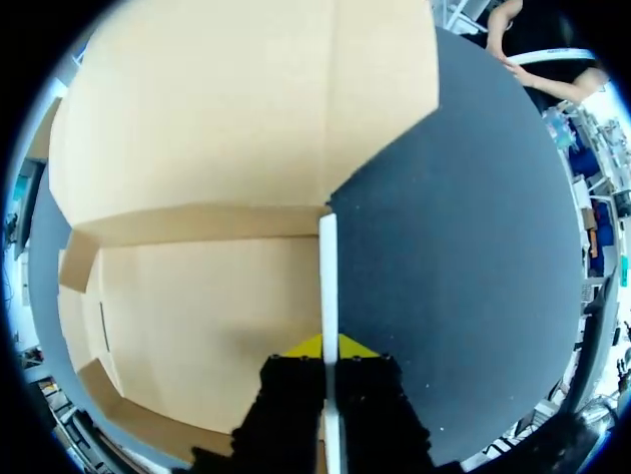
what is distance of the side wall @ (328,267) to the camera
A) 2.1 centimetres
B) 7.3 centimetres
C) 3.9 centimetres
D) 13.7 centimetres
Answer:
B) 7.3 centimetres
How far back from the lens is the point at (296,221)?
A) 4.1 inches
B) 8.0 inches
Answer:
A) 4.1 inches
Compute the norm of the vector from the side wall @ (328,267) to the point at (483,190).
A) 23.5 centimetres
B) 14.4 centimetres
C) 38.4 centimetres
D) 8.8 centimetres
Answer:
B) 14.4 centimetres
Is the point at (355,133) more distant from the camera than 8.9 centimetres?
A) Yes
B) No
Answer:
A) Yes
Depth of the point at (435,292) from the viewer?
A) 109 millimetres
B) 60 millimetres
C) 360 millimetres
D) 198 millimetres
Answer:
A) 109 millimetres
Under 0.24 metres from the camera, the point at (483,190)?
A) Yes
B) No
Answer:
A) Yes
